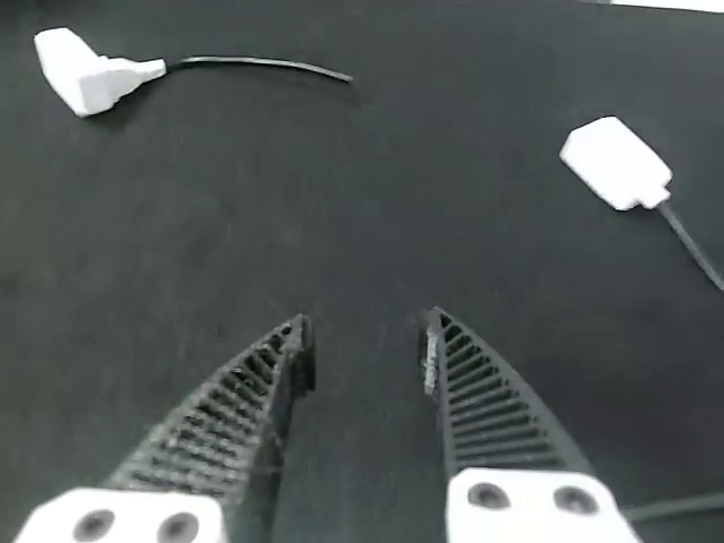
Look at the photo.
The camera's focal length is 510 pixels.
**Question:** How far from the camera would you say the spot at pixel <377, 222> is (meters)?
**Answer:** 0.262 meters

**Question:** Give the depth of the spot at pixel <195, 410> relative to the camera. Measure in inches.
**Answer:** 3.8 inches

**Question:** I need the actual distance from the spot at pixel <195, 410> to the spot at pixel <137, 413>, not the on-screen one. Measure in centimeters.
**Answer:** 13.1 centimeters

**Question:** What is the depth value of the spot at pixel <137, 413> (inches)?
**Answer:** 8.3 inches

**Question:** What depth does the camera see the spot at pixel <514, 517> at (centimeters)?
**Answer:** 7.4 centimeters

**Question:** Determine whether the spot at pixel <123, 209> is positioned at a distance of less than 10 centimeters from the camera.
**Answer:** No

